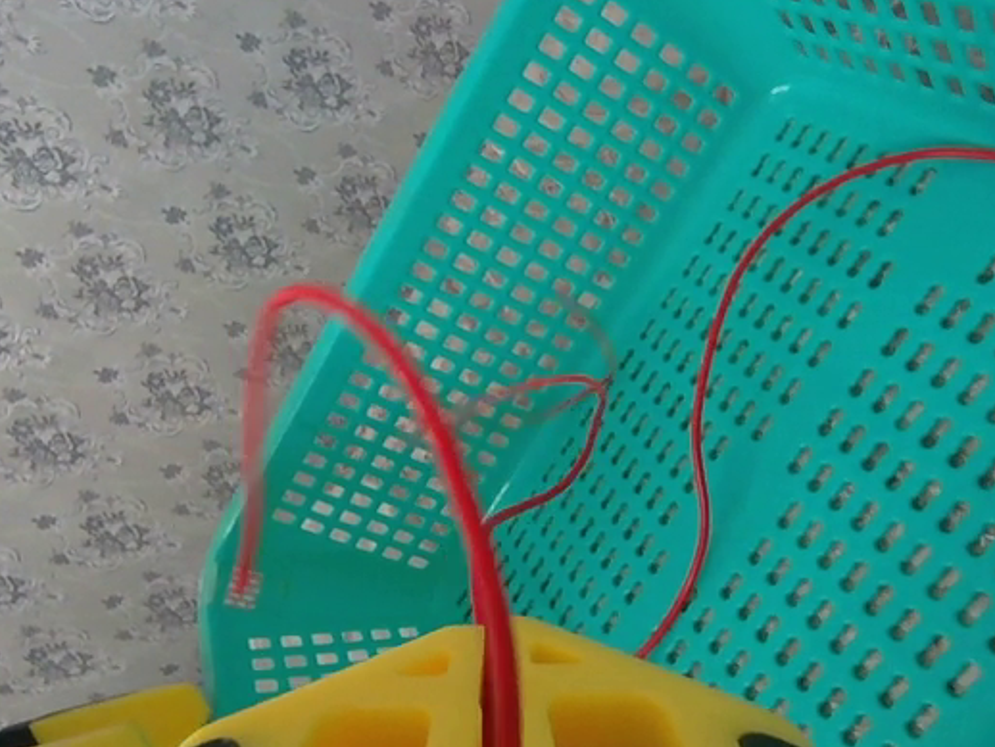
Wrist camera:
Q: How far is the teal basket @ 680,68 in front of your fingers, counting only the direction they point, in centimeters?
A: It's 23 cm.
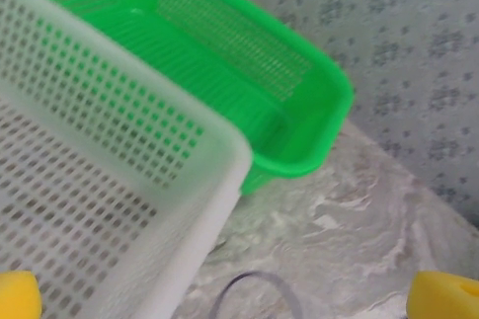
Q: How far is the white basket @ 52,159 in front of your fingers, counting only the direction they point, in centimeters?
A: It's 25 cm.
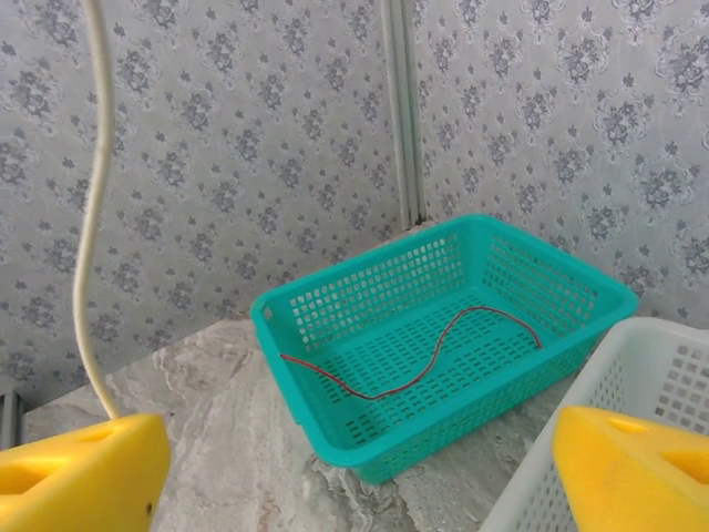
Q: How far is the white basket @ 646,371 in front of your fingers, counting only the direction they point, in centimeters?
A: It's 25 cm.
